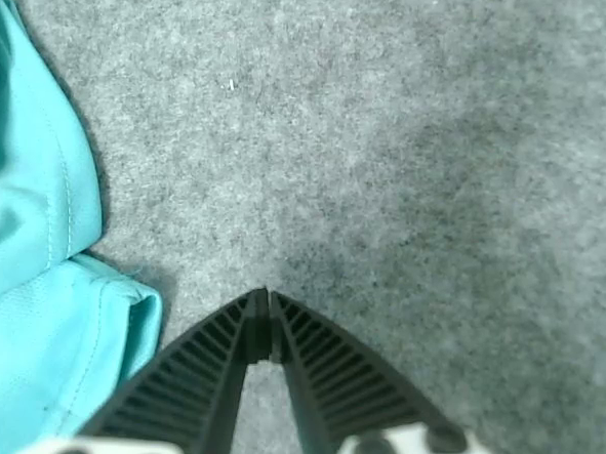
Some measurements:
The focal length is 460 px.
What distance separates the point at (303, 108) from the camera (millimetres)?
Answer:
Roughly 155 mm.
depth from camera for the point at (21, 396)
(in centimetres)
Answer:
Somewhere near 14.4 cm.
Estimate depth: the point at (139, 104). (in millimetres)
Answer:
It's roughly 163 mm from the lens.
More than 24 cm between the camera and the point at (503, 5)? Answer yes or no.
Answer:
no
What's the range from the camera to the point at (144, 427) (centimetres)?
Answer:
It's roughly 7.9 cm from the lens.
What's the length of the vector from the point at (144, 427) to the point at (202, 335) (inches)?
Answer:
Best guess: 1.1 in.
